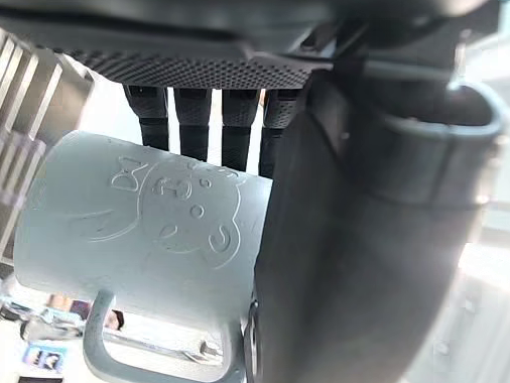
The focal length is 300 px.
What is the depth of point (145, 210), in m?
0.108
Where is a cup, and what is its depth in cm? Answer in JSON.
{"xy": [148, 233], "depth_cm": 10.6}
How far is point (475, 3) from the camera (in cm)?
4.3
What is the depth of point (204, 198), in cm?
11.0
